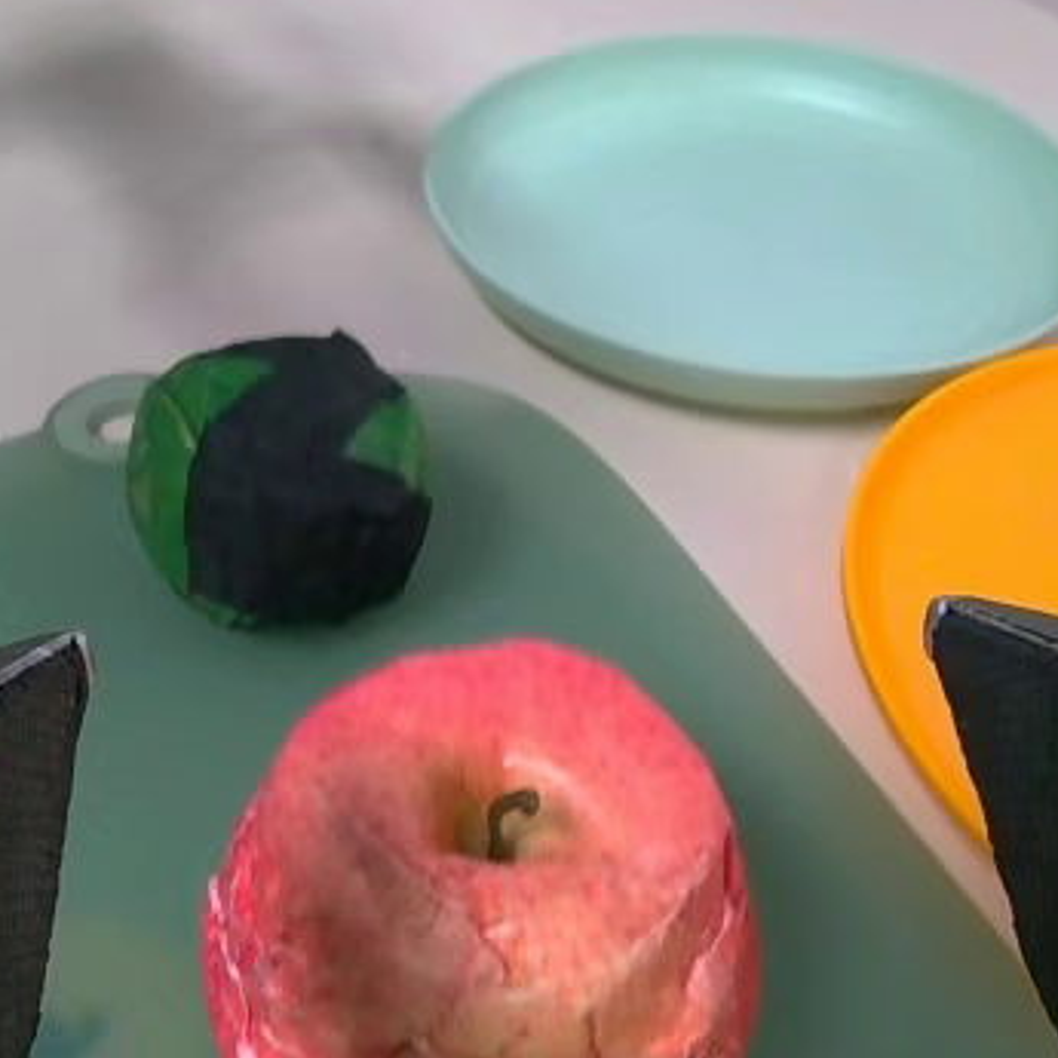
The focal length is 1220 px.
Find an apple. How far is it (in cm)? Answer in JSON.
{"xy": [483, 933], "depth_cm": 13.5}
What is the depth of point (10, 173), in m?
0.41
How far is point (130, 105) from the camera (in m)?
0.44
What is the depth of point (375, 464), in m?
0.23
